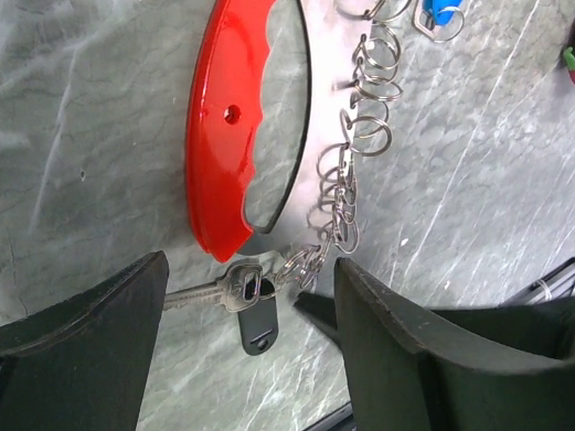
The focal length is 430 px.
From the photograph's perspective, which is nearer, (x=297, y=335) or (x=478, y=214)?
(x=297, y=335)

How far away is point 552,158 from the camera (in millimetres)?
442

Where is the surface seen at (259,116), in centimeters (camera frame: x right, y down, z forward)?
(-1.1, -3.9, 17.0)

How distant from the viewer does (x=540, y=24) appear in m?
0.314

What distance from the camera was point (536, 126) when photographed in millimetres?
384

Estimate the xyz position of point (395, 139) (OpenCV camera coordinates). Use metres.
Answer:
(0.061, -0.043, 0.249)

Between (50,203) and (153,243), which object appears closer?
(50,203)

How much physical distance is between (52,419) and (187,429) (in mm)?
169

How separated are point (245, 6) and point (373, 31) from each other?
3.12 inches

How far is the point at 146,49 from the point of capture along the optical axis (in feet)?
0.449

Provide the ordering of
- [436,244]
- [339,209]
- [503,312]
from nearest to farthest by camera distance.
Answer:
[503,312] → [339,209] → [436,244]

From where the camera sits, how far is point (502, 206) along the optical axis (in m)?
0.399

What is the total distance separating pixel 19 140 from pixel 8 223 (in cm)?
2.6

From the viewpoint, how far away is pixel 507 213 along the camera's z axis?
16.21 inches

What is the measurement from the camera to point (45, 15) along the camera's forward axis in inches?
4.53

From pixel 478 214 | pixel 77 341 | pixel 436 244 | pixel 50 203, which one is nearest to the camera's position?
pixel 77 341

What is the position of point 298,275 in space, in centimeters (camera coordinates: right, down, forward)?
(0.6, 3.2, 23.5)

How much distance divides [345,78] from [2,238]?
0.155 m

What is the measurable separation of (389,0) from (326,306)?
0.490ft

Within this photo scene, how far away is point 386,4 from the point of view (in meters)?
0.203

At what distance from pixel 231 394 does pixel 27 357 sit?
18.9cm

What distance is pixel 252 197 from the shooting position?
0.192 metres

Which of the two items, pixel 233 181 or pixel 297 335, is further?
pixel 297 335
